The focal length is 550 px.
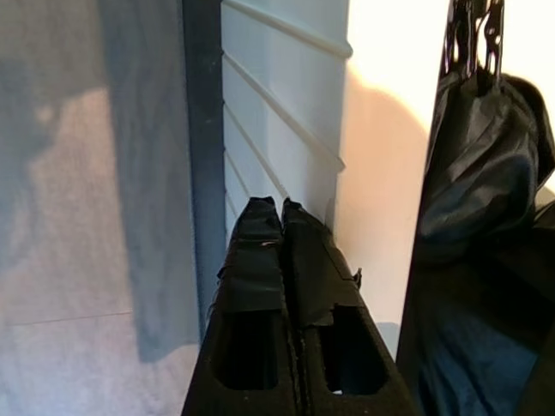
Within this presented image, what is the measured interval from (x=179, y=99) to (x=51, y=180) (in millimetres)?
143

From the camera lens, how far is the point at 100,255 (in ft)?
1.793

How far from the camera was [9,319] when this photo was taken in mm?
546

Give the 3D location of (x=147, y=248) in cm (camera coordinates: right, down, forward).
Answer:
(-13.5, 4.1, 55.8)

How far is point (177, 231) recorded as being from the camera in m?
0.559

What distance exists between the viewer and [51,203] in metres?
0.513

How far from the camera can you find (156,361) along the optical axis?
61.6cm

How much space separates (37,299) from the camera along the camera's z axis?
54.7cm

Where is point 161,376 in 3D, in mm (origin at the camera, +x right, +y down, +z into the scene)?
(-136, 197, 625)

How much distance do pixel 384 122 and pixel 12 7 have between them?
1.414 ft

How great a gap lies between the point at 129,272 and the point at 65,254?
0.067 metres

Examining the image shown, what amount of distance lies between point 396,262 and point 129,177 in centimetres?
43.6

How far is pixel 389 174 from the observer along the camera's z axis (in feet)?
0.387

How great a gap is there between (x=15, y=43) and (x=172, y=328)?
0.328 metres

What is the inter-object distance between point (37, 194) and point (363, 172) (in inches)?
18.07

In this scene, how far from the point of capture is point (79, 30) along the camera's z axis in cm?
46.3

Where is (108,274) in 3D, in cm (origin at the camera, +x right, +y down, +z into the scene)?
(-17.6, 6.9, 55.7)

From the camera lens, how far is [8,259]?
52.2 cm
